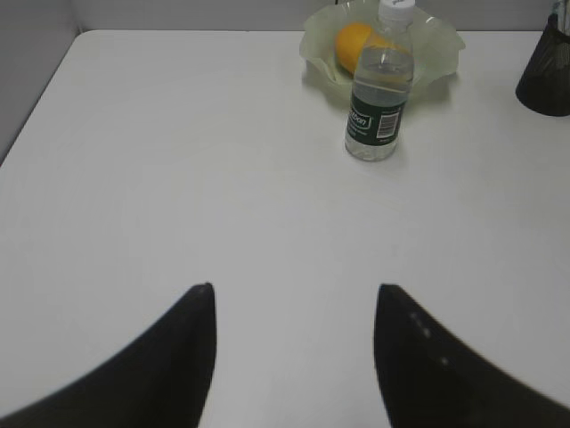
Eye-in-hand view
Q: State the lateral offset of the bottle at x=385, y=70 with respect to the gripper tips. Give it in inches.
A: Right by 3.6 in.
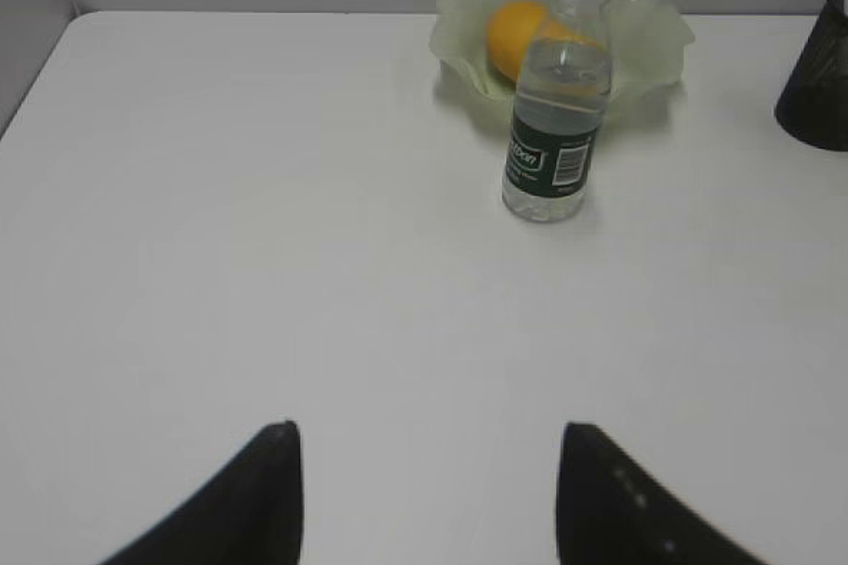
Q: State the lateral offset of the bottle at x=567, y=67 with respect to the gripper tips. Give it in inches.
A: Right by 3.4 in.
